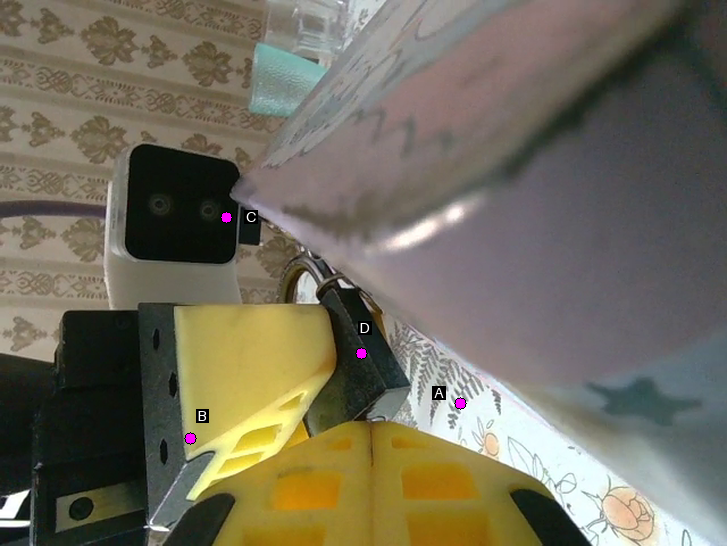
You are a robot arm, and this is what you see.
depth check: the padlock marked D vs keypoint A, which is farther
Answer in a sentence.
Of the padlock marked D and keypoint A, the more distant from the viewpoint is keypoint A.

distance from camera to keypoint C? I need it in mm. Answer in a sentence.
Keypoint C lies at roughly 173 mm from the camera.

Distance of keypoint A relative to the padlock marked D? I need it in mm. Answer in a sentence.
Going straight from the padlock marked D to keypoint A covers 167 mm.

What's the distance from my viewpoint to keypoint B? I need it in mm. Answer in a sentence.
The depth at keypoint B is 94 mm.

